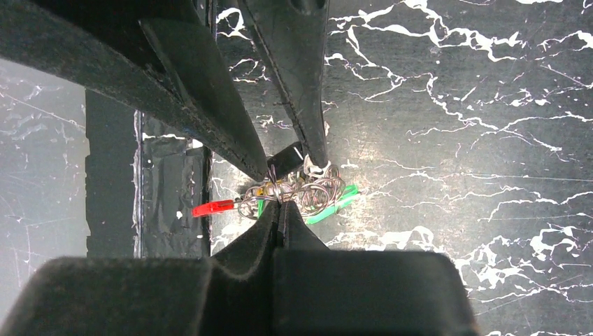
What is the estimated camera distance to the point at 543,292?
0.29 meters

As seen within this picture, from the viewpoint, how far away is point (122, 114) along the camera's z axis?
0.29 metres

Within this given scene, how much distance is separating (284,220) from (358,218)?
190 mm

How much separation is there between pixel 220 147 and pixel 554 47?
326mm

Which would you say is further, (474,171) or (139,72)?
(474,171)

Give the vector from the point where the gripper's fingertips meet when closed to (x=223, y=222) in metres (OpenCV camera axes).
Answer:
(-0.064, 0.033, 0.148)

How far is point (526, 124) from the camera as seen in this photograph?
27.8 centimetres

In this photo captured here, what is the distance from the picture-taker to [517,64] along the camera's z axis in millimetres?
274

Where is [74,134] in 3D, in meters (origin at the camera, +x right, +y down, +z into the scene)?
(-0.220, -0.036, 0.296)

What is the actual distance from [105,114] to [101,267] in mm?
315

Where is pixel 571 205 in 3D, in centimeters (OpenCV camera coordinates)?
(25.7, 3.2, 28.1)

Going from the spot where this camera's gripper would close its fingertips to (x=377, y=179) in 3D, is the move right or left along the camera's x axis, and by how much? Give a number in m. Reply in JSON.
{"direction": "right", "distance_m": 0.084}

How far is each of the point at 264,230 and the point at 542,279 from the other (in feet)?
1.05

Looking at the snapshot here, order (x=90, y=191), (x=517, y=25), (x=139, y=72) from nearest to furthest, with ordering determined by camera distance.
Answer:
(x=139, y=72) → (x=517, y=25) → (x=90, y=191)

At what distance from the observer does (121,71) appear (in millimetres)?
70

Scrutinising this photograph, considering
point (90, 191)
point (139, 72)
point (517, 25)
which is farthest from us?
point (90, 191)

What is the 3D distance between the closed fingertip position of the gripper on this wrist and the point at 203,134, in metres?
0.06

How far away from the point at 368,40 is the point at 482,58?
0.11 meters

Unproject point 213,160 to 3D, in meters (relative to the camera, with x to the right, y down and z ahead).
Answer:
(-0.081, -0.010, 0.293)

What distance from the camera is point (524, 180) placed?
0.922ft

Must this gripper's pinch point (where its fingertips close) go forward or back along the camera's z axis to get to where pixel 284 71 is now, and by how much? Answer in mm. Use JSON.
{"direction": "back", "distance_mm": 70}

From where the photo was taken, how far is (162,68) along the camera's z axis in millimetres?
74

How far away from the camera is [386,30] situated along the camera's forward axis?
0.28m

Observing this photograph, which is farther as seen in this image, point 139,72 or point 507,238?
point 507,238

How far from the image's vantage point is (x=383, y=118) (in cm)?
28.3

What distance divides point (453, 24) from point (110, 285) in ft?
1.07
